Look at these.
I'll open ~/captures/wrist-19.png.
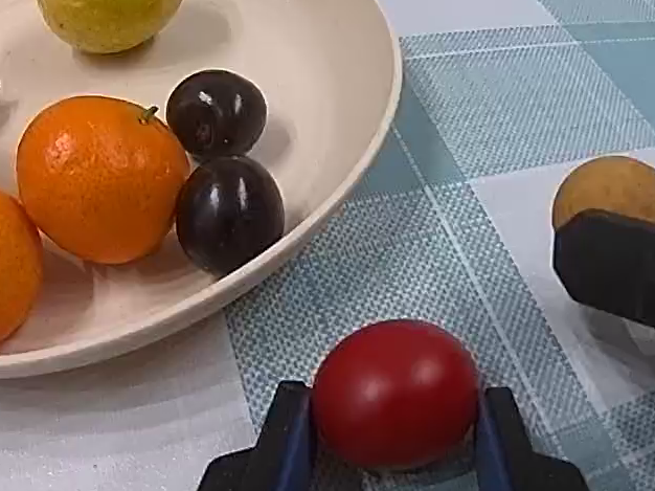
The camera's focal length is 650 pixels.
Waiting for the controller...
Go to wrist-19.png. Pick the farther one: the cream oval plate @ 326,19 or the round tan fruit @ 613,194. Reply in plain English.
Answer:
The cream oval plate is farther.
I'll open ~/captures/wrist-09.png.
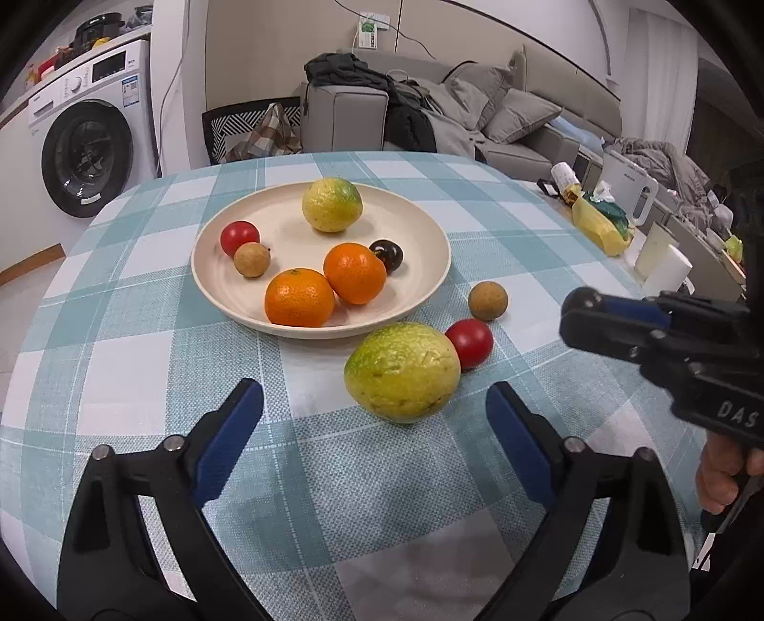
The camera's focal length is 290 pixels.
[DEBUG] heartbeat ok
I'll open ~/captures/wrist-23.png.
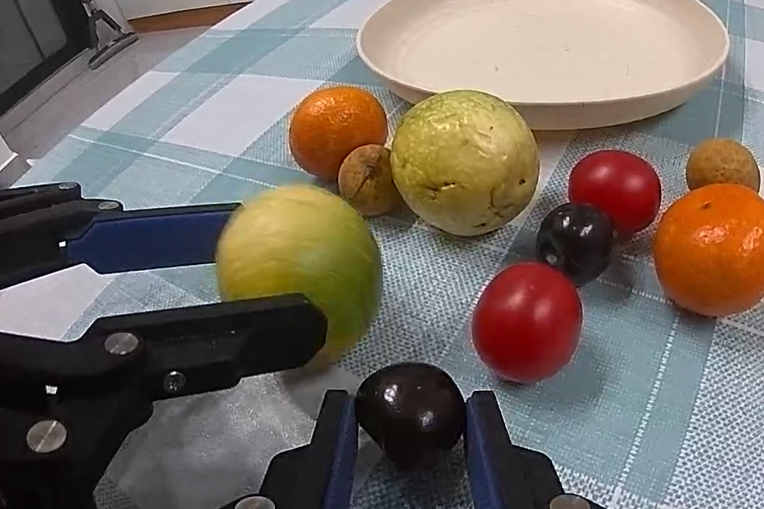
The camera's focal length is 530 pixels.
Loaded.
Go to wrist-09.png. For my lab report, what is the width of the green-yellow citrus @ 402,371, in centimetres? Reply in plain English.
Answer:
The green-yellow citrus @ 402,371: about 4.6 cm.
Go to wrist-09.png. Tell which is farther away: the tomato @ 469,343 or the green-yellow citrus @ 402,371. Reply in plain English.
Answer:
The tomato lies farther out.
